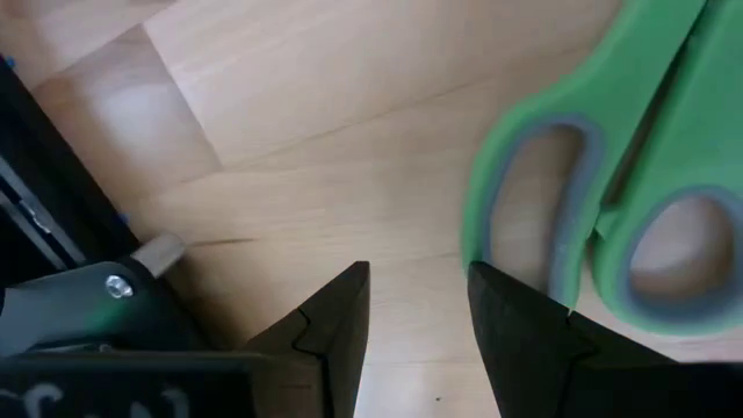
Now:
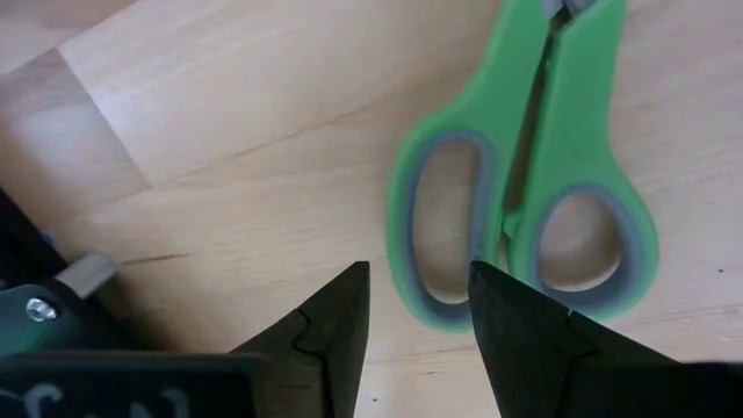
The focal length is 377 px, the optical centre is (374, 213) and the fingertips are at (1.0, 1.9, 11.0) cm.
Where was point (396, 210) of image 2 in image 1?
[476, 203]
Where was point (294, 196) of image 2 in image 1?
[371, 182]
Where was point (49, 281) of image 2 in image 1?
[126, 259]
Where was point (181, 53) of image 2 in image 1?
[264, 29]
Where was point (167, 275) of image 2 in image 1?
[233, 260]
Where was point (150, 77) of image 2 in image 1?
[229, 53]
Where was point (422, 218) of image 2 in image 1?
[508, 212]
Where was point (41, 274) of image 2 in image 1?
[118, 252]
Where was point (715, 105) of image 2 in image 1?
out of view
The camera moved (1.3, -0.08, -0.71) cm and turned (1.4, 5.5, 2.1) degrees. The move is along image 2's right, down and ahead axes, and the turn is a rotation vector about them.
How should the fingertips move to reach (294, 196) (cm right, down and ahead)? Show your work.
Same point in image 1: (371, 182)
Lens distortion: small
Without the rotation = (371, 182) rotated by (-1.4, -5.5, -2.1) degrees = (334, 192)
Shift in x = 334 - 294 = 40 px
Pixels from centre = 334 - 374 = -40 px
Depth = (focal length * move right - pixels from centre * move ahead) / shift = (377 * 1.3 - (-40) * (-0.71)) / 40 = (490.1 - 28.4) / 40 = 461.7 / 40 = 11.5 cm
Right of the camera = (x - centre x) * depth / focal length = (294 - 374) * 11.5 / 377 = -2.4 cm
Down from the camera = (y - centre y) * depth / focal length = (196 - 213) * 11.5 / 377 = -0.5 cm
From the fingertips = (right, down, depth) - fingertips = (-2.4, -0.5, 11.5) - (1.0, 1.9, 11.0) = (-3.4, -2.4, 0.5) cm
Between the fingers? no
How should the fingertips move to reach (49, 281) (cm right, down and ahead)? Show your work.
Same point in image 1: (126, 259)
Lens distortion: small
Without the rotation = (126, 259) rotated by (-1.4, -5.5, -2.1) degrees = (72, 283)
Shift in x = 72 - 49 = 23 px
Pixels from centre = 72 - 374 = -302 px
Depth = (focal length * move right - pixels from centre * move ahead) / shift = (377 * 1.3 - (-302) * (-0.71)) / 23 = (490.1 - 214.42) / 23 = 275.68 / 23 = 12.0 cm
Right of the camera: about -10.5 cm
Down from the camera: about 2.2 cm
From the fingertips = (right, down, depth) - fingertips = (-10.5, 2.2, 12.0) - (1.0, 1.9, 11.0) = (-11.5, 0.3, 1.0) cm
Between the fingers? no
